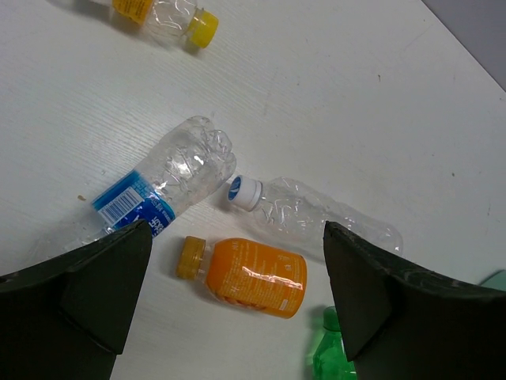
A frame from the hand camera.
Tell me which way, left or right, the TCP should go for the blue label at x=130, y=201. Left.
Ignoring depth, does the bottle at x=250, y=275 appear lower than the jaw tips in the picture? Yes.
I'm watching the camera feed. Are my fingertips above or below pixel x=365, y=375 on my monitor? Above.
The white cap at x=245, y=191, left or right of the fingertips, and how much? Right 0.3 centimetres.
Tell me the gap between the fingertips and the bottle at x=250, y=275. 13.4 centimetres.
